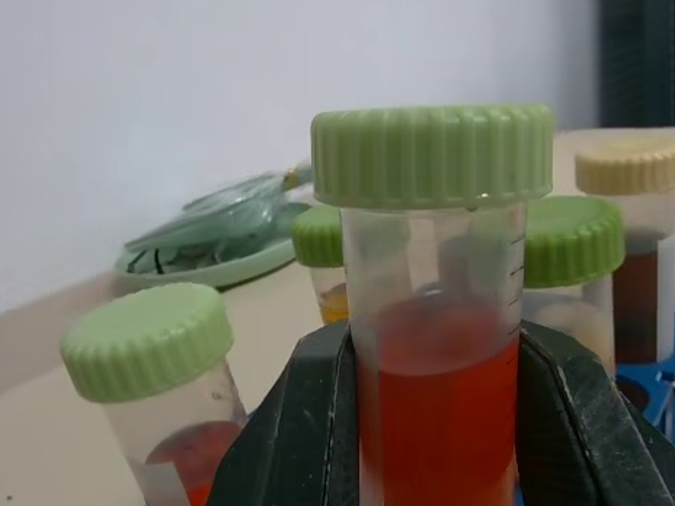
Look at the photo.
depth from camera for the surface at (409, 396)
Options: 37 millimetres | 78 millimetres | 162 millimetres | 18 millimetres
78 millimetres
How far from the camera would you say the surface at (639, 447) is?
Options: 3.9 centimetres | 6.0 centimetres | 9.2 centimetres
6.0 centimetres
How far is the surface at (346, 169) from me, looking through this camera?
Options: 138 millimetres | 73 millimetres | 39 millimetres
73 millimetres
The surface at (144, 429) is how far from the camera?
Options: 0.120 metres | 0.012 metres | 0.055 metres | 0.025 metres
0.120 metres
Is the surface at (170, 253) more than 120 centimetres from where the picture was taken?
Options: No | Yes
No
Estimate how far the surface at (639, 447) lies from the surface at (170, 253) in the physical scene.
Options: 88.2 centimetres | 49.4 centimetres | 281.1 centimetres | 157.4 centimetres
49.4 centimetres
